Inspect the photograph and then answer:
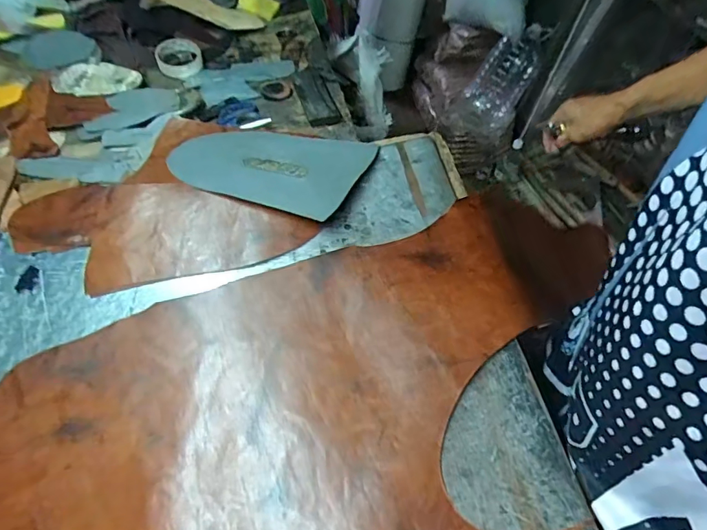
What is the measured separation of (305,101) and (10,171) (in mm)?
450

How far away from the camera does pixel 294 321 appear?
510 millimetres

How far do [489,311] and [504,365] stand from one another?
2.27 inches

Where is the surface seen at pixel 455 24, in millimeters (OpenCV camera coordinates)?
(429, -1008, 1926)

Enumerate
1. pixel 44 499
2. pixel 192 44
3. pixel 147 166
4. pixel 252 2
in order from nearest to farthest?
pixel 44 499 → pixel 147 166 → pixel 192 44 → pixel 252 2

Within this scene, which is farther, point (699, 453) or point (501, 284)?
point (501, 284)

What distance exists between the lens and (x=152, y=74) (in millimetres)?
884

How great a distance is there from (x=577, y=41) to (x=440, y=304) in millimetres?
1543

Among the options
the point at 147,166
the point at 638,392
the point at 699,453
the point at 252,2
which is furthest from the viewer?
the point at 252,2

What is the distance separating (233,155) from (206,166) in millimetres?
48

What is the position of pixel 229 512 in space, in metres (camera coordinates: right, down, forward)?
(-0.107, 0.215, 0.398)

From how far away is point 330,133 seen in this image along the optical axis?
74.6cm

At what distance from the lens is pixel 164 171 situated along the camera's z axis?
26.24 inches

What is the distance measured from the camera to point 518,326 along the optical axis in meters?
0.477

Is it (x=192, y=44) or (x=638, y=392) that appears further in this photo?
(x=192, y=44)

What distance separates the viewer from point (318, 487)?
40.8 centimetres

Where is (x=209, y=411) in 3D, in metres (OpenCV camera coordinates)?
(-0.142, 0.145, 0.453)

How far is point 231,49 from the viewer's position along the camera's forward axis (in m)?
0.943

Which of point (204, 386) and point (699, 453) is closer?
point (699, 453)

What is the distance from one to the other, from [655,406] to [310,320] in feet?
1.070

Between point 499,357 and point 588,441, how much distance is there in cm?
12.2

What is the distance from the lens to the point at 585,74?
1.742 m

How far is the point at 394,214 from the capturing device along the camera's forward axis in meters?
0.592
